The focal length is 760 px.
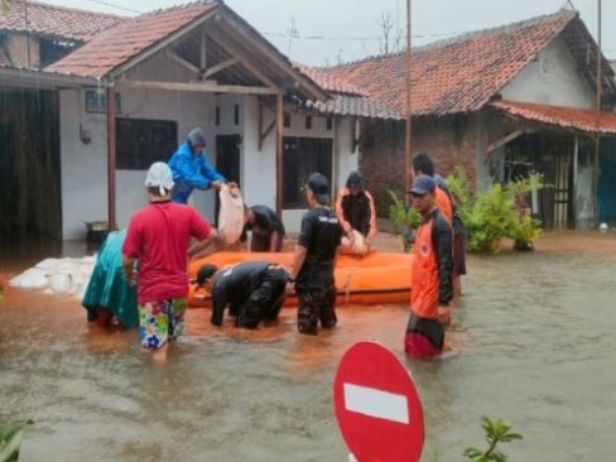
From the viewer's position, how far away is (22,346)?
22.3ft

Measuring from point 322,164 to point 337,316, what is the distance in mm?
8701

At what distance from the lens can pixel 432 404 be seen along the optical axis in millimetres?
5325

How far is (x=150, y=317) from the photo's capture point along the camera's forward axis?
6.24 meters

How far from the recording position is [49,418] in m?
4.92

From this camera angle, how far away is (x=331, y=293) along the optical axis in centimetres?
735

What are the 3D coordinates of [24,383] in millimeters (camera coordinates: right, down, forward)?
(-2119, 1137, 5673)

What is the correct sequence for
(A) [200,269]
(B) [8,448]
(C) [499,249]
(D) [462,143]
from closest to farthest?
(B) [8,448], (A) [200,269], (C) [499,249], (D) [462,143]

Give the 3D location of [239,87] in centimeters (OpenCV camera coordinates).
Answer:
(-117, -244, 1290)

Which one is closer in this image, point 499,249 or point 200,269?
point 200,269

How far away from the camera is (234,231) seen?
916cm

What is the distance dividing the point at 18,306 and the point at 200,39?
5959 millimetres

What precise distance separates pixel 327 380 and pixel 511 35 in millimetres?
17671

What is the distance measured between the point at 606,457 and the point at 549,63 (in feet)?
59.3

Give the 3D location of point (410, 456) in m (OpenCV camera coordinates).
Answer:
(0.32, 0.71, 2.39)

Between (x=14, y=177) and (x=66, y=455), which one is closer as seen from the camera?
(x=66, y=455)

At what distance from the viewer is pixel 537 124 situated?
18321 millimetres

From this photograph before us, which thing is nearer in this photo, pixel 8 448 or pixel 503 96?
pixel 8 448

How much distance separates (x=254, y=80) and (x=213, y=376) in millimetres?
8738

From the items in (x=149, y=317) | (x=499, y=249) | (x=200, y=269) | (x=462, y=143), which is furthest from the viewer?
(x=462, y=143)

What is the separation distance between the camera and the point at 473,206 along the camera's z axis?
14.4 m

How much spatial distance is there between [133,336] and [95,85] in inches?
208

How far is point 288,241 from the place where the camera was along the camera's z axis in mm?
13970
